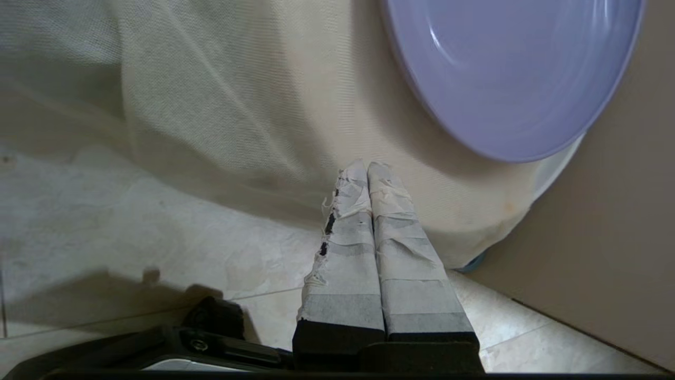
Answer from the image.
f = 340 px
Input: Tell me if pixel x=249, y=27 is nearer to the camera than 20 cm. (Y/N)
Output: Y.
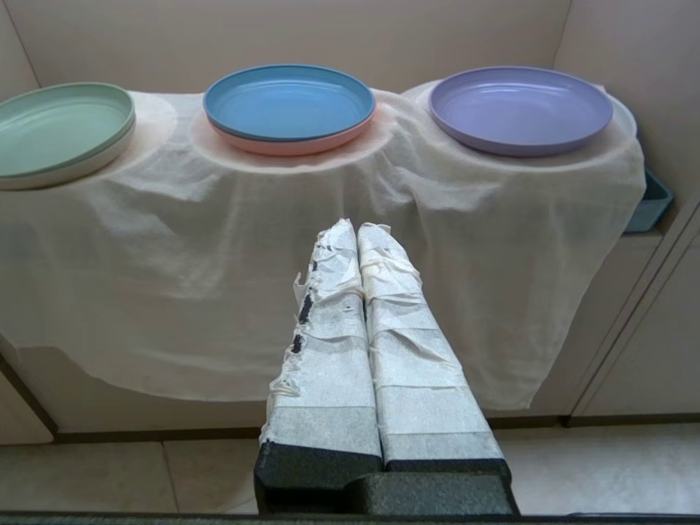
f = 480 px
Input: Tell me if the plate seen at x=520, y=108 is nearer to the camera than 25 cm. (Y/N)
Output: N.
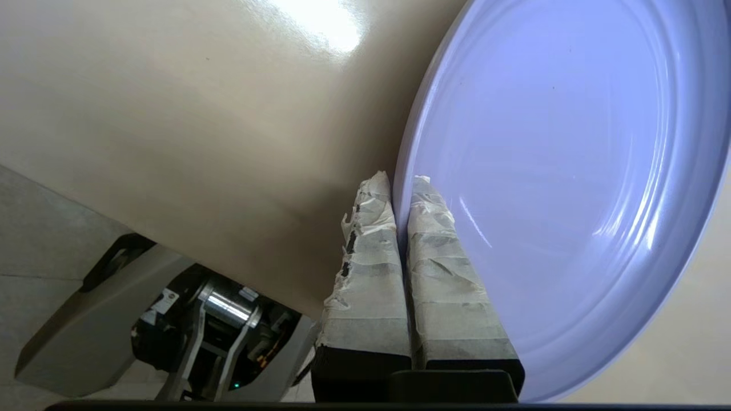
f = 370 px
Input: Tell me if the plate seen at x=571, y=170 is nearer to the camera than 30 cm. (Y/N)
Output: Y.
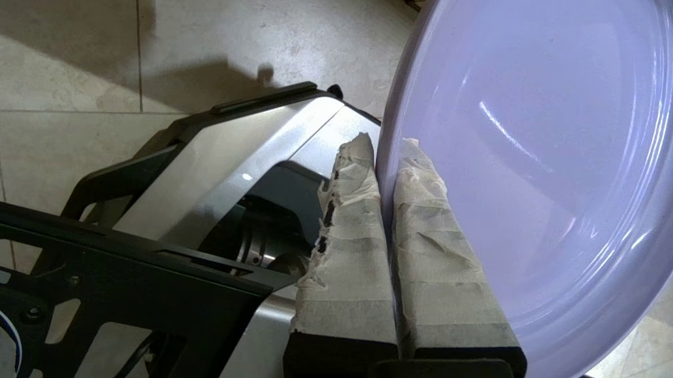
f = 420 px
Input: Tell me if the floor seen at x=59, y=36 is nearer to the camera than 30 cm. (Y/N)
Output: N.
